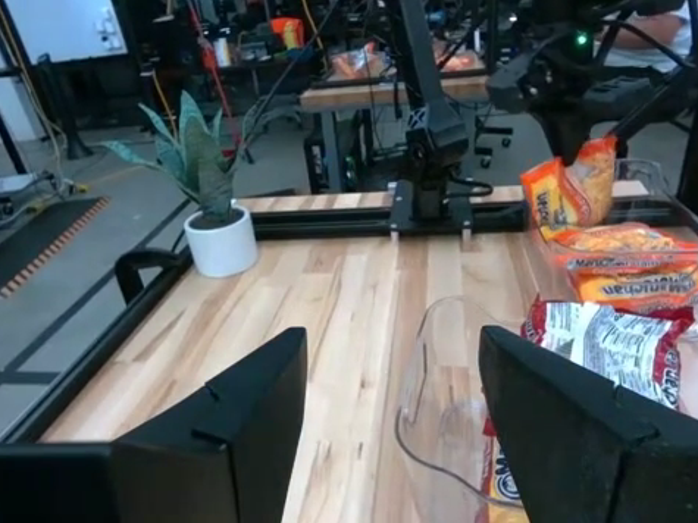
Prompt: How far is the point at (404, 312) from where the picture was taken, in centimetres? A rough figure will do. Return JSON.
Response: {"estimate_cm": 59}

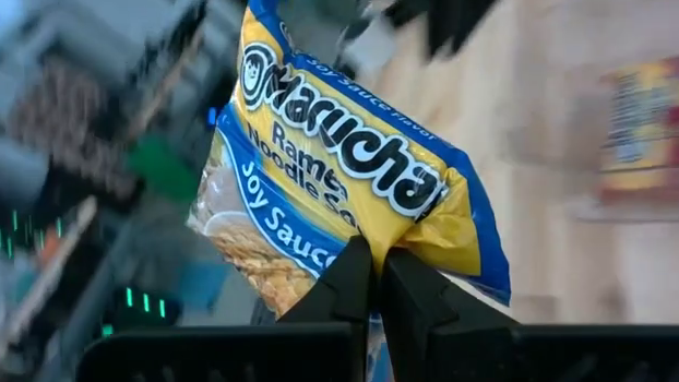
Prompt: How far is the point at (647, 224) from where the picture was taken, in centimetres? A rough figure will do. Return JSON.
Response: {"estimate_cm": 28}

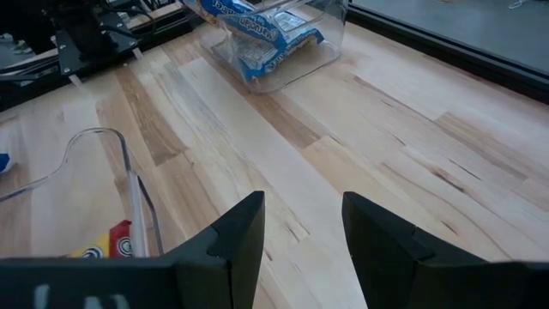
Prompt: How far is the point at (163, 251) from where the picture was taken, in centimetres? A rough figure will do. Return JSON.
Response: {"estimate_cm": 23}

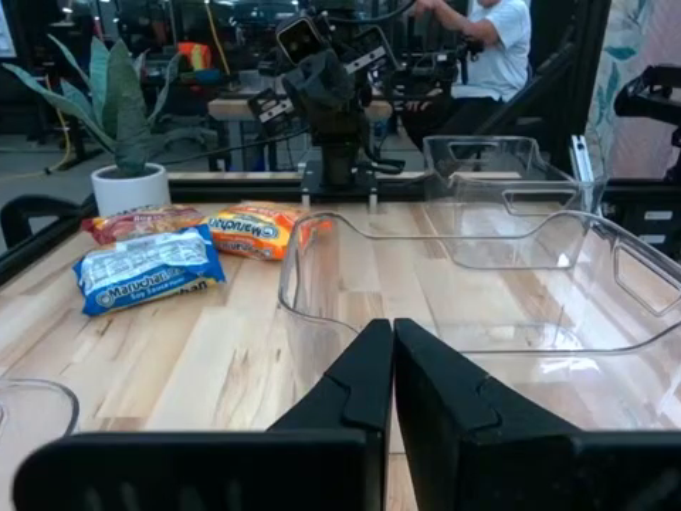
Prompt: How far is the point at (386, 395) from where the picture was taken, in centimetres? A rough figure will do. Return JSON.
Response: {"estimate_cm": 7}

